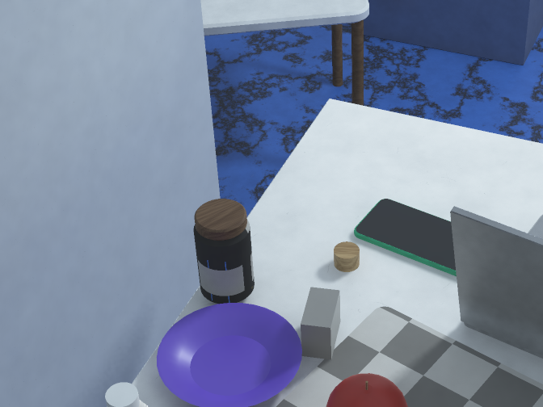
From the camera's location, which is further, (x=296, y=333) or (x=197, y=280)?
(x=197, y=280)

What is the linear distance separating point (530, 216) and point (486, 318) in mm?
222

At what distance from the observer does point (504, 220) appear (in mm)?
1440

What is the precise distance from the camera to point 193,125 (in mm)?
1731

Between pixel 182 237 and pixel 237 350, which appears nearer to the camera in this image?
pixel 237 350

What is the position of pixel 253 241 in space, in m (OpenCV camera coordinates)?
(-0.022, 0.046, 1.433)

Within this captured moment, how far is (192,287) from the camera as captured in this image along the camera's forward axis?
1863 millimetres

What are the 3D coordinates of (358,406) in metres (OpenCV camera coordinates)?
(0.082, 0.192, 1.136)

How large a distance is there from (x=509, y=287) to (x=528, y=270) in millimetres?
47

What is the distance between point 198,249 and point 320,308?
0.494ft

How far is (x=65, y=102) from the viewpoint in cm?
139.2

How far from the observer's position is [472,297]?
1254 mm

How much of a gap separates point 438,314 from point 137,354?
1.849 feet

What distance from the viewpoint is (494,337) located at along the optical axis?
4.228 feet

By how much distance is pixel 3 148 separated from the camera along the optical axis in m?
1.296

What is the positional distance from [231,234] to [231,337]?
115 mm

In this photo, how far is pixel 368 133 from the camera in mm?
1588

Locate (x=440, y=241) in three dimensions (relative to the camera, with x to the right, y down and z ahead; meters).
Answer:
(0.198, 0.045, 1.404)

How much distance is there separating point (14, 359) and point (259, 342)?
0.315 meters

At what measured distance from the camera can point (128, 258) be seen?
64.38 inches
